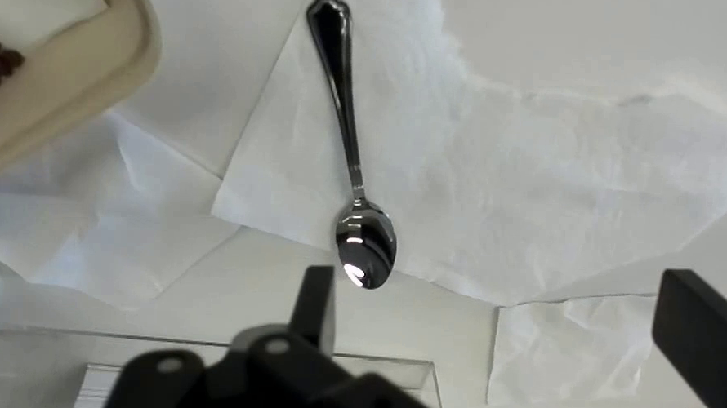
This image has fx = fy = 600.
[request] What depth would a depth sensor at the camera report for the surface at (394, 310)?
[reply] 0.394m
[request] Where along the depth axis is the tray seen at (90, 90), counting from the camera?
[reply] 0.243m
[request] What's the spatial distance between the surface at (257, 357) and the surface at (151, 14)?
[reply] 0.158m
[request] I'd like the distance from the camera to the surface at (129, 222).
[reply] 0.330m
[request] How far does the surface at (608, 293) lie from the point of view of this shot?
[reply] 0.398m
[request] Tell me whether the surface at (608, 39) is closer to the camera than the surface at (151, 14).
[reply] no
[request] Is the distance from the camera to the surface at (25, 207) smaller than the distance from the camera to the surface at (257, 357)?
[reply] no
